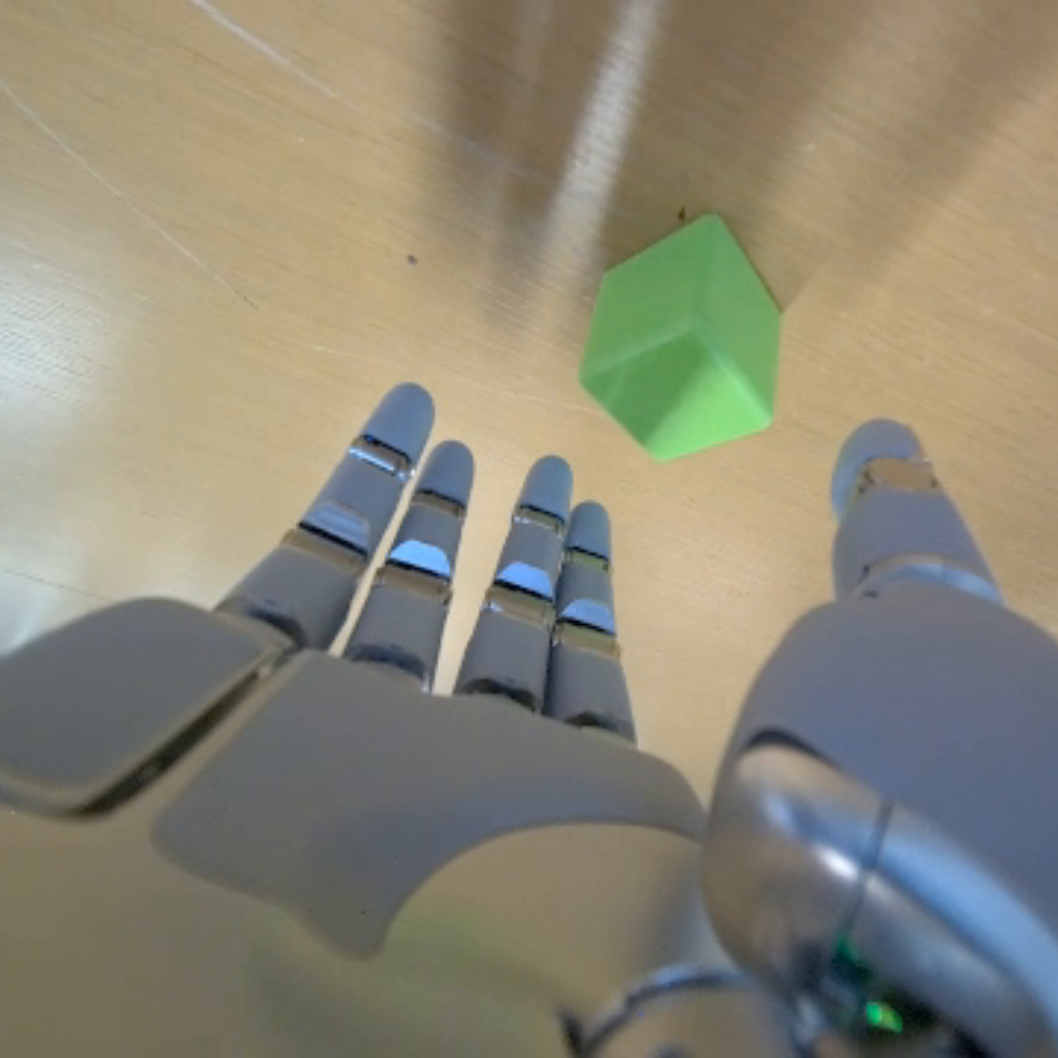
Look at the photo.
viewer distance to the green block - 0.16 m
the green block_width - 0.06 m
